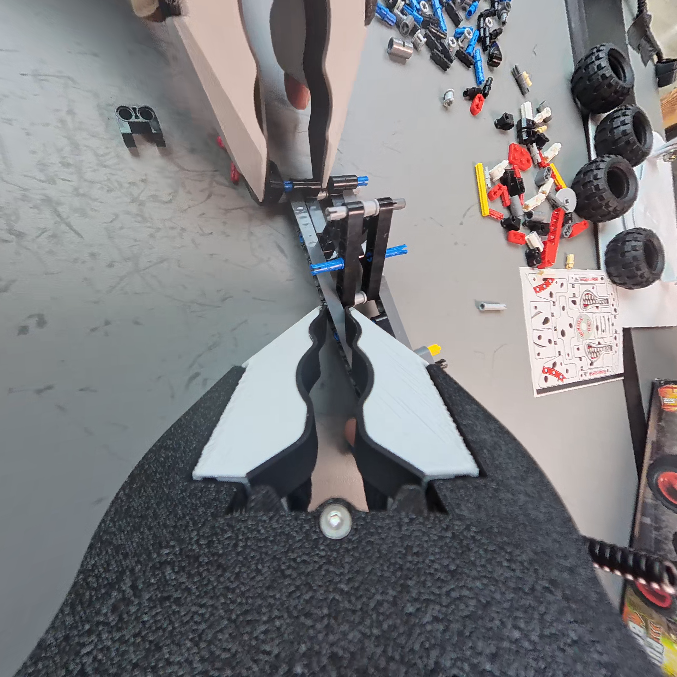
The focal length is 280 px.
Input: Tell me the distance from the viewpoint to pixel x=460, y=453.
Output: Approx. 0.068 meters
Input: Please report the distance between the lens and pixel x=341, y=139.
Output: Approx. 0.175 meters
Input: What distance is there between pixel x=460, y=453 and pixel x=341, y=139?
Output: Approx. 0.186 meters
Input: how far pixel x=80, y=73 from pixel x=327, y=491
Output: Approx. 0.231 meters
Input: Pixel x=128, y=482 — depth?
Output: Approx. 0.062 meters
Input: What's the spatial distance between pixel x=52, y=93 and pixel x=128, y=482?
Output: Approx. 0.167 meters
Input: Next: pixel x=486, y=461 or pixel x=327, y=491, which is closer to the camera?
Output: Pixel x=486, y=461
